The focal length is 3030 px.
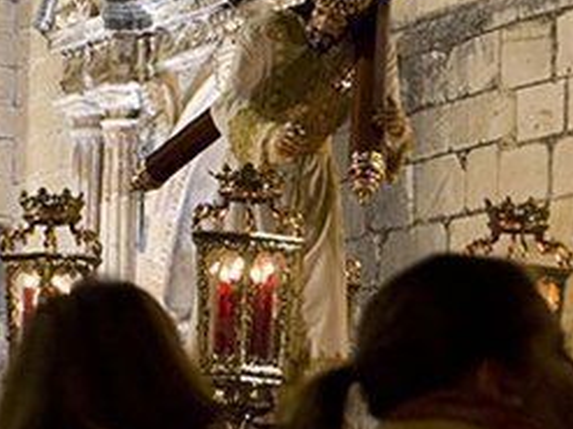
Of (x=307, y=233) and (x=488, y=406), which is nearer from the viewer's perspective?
(x=488, y=406)

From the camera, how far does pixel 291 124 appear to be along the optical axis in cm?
907

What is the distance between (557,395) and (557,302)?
492 cm

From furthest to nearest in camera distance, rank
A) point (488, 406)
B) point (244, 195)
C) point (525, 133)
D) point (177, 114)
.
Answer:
point (177, 114)
point (525, 133)
point (244, 195)
point (488, 406)

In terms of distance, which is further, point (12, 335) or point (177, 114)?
point (177, 114)

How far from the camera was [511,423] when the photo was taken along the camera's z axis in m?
3.33

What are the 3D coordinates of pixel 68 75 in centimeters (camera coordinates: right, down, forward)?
(-97, -62, 1346)

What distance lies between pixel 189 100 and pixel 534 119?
309 cm

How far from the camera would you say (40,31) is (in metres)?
13.8

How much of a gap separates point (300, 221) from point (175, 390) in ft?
16.9

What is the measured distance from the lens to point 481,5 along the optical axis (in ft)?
32.9

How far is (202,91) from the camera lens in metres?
12.5

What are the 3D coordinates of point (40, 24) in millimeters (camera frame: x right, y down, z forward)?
(-1111, -860, 13700)

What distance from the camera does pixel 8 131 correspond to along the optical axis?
14.9m

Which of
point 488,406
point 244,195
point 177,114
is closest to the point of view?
point 488,406

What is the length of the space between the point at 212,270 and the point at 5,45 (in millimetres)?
7110

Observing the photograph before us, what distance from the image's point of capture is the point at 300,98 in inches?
356

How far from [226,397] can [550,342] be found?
4359 mm

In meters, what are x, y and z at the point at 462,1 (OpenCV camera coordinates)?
(0.59, -0.72, 10.17)

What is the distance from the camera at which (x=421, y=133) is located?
10318mm

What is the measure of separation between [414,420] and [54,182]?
11.0 metres

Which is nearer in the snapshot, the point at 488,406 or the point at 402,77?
the point at 488,406

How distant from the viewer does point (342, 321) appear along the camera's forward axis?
8.93 metres
